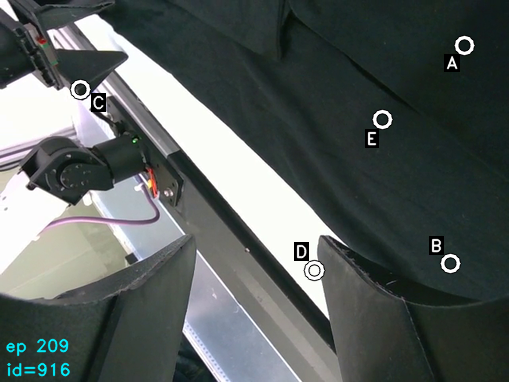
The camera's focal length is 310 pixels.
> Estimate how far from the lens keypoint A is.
Around 5.8 inches
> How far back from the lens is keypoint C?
Around 14.3 inches
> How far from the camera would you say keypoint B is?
Around 8.0 inches
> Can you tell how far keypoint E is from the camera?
Around 7.6 inches
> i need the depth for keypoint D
Around 12.5 inches
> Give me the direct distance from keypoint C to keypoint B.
Around 16.1 inches
